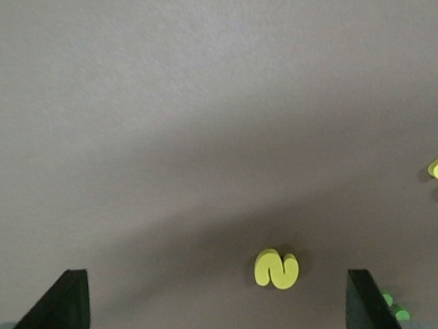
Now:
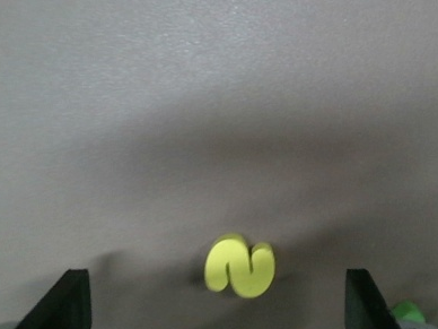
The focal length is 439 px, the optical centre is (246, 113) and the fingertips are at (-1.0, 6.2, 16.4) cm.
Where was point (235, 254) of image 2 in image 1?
[273, 262]
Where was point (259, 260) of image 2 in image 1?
[288, 265]
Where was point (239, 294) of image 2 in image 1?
[277, 287]
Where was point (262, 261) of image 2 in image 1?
[290, 266]
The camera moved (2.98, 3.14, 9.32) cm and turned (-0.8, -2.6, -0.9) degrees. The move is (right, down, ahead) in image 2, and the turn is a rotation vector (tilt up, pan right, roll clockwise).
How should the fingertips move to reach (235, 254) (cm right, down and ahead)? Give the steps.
In image 1: (273, 262)
Lens distortion: small
Corrected for the turn = (273, 262) rotated by (0.8, 2.6, 0.9) degrees = (291, 256)
Shift in x = 291 - 235 = 56 px
Pixels from centre = 291 - 246 = 45 px
Depth = (focal length * move right - pixels from centre * move ahead) / shift = (439 * 2.98 - 45 * 9.32) / 56 = (1308.22 - 419.4) / 56 = 888.82 / 56 = 15.9 cm
Right of the camera = (x - centre x) * depth / focal length = (235 - 246) * 15.9 / 439 = -0.4 cm
Down from the camera = (y - centre y) * depth / focal length = (254 - 113) * 15.9 / 439 = 5.1 cm
Offset = (right, down, depth) - fingertips = (-0.4, 5.1, 15.9) - (-1.0, 6.2, 16.4) = (0.6, -1.1, -0.5) cm
Between the fingers? maybe
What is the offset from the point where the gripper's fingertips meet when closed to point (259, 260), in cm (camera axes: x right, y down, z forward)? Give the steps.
In image 1: (288, 265)
Lens distortion: small
Corrected for the turn = (288, 265) rotated by (0.8, 2.6, 0.9) degrees = (306, 260)
Shift in x = 306 - 259 = 47 px
Pixels from centre = 306 - 246 = 60 px
Depth = (focal length * move right - pixels from centre * move ahead) / shift = (439 * 2.98 - 60 * 9.32) / 47 = (1308.22 - 559.2) / 47 = 749.02 / 47 = 15.9 cm
Right of the camera = (x - centre x) * depth / focal length = (259 - 246) * 15.9 / 439 = 0.5 cm
Down from the camera = (y - centre y) * depth / focal length = (260 - 113) * 15.9 / 439 = 5.3 cm
Offset = (right, down, depth) - fingertips = (0.5, 5.3, 15.9) - (-1.0, 6.2, 16.4) = (1.5, -0.9, -0.5) cm
Between the fingers? yes
